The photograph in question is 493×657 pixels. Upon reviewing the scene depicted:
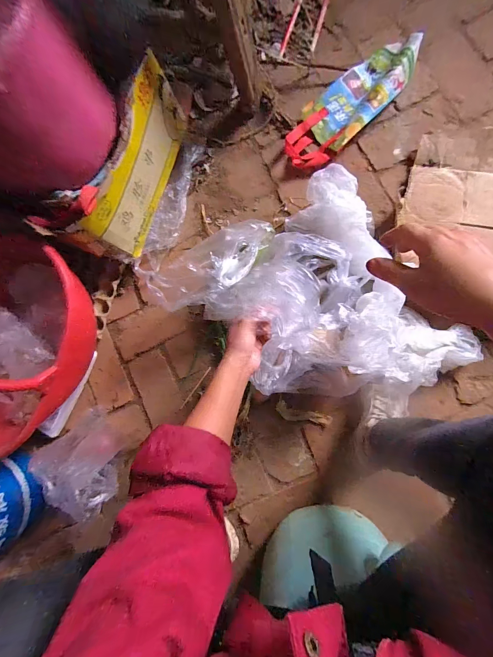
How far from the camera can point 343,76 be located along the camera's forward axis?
76.8 cm

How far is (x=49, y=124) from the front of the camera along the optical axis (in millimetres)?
481

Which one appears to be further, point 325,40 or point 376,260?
point 325,40

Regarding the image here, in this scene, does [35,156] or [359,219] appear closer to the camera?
[35,156]

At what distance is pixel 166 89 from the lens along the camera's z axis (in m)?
0.68

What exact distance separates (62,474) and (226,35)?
107.9 cm

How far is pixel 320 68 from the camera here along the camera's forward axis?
2.639ft

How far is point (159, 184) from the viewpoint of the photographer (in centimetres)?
78.1

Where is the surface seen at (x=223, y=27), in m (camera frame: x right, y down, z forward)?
(-0.057, -0.742, 0.720)

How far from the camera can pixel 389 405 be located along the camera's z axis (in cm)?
64.5

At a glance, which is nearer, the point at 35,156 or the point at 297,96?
the point at 35,156

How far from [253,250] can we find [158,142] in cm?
37.5

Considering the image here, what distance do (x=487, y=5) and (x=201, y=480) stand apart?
1.28 m

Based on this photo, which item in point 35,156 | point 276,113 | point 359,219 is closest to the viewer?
point 35,156

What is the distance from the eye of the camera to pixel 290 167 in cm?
79.6

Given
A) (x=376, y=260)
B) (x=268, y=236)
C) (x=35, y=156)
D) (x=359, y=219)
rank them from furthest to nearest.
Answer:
(x=268, y=236) → (x=359, y=219) → (x=35, y=156) → (x=376, y=260)

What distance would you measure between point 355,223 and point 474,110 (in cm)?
46.7

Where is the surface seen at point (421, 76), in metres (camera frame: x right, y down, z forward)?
(0.456, -0.655, 0.761)

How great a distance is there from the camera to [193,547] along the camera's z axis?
308 mm

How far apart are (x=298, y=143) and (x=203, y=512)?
84.6 centimetres

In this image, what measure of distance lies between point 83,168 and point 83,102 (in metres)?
0.12

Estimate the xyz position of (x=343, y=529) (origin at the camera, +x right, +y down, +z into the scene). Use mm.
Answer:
(196, 406, 590)

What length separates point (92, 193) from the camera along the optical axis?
0.56 metres
